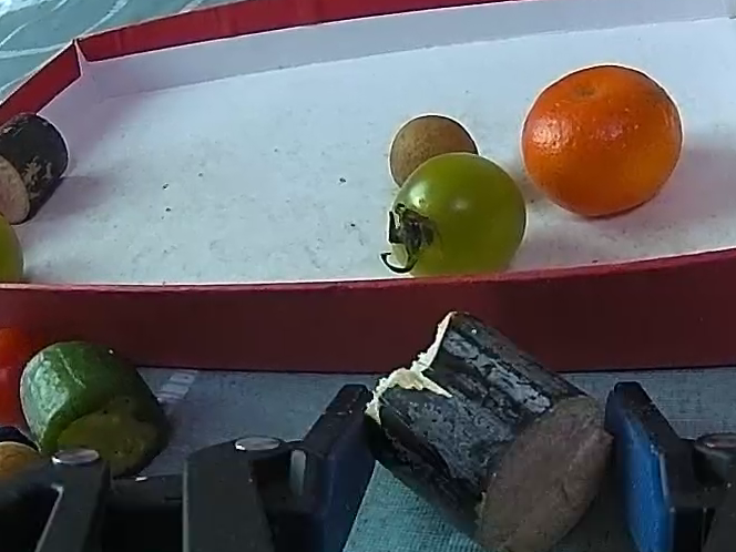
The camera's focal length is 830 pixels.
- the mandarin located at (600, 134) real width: 1.6 inches
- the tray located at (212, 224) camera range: 10.4 inches
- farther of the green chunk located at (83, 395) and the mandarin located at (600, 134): The mandarin
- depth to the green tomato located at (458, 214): 7.8 inches
